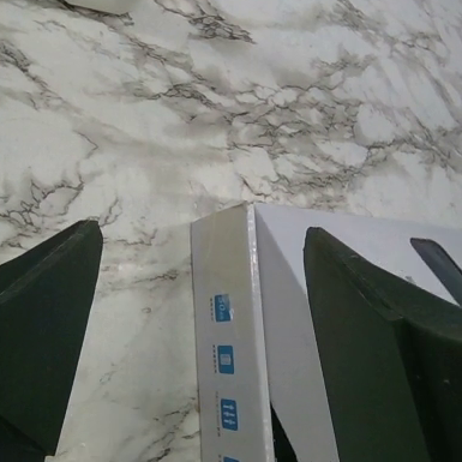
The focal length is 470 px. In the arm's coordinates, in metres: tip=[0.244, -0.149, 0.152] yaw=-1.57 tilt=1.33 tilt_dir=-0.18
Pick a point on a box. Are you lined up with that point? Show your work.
Box: at (264, 408)
Where the gripper would land if it went straight down: (49, 294)
Offset right in the image: about 0.101 m
Offset up in the image: about -0.057 m
Image right, in the arm's axes = (cos(yaw), sin(yaw)) = (cos(-1.57), sin(-1.57)) = (0.001, -1.000)
Image up, in the arm's axes = (-sin(yaw), cos(yaw)) = (1.000, 0.001)
Move = offset right * image right + offset up * image up = 0.101 * (0.001, -1.000) + (-0.057) * (1.000, 0.001) = (-0.057, -0.101) m
Goal = tip + move = (0.244, -0.149) + (-0.057, -0.101) = (0.187, -0.250) m
Distance to move = sqrt((-0.057)^2 + (-0.101)^2) = 0.116 m
Lined up (within 0.02 m)? 0.116 >= 0.02, so no
